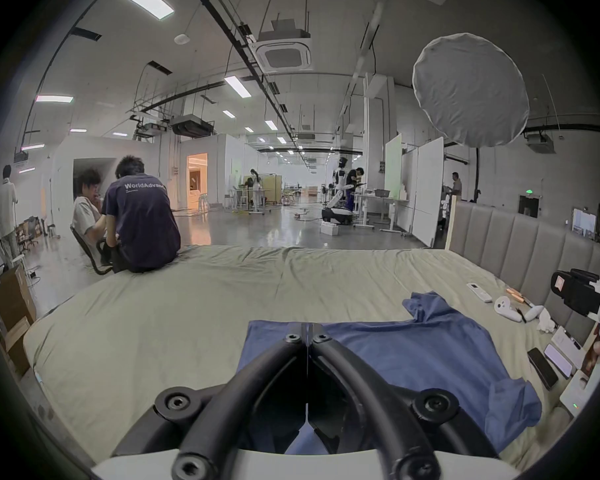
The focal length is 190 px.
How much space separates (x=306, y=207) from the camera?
20.827ft

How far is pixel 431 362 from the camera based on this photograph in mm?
293

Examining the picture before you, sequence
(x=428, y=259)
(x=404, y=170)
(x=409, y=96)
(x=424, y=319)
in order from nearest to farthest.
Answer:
(x=424, y=319) < (x=428, y=259) < (x=404, y=170) < (x=409, y=96)

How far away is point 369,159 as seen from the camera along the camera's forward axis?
17.267 ft

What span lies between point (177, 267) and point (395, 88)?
26.343 feet

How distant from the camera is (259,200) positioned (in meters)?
6.209

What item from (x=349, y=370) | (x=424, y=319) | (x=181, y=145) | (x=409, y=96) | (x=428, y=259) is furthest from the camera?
(x=181, y=145)

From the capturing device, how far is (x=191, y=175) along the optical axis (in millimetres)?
6456

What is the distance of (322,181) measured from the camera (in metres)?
6.844

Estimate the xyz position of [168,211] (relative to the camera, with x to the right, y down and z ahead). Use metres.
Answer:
(-0.661, -0.144, 0.795)

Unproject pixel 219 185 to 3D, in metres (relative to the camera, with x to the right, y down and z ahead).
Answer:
(-2.976, -2.005, 6.407)

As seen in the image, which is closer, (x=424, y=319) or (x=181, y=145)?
(x=424, y=319)

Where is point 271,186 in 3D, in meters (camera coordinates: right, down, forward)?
(-1.071, -1.983, 6.757)

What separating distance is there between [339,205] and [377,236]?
1.413 m

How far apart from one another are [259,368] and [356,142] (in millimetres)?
7866

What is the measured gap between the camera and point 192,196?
656.3cm

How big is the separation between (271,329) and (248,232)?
3.349 m

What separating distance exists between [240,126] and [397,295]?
8241 mm

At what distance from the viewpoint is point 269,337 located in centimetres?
40.7

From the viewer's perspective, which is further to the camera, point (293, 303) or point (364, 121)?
point (364, 121)

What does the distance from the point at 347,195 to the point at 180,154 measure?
6.600 m

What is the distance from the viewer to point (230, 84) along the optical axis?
126.36 inches

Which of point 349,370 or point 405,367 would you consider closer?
point 349,370
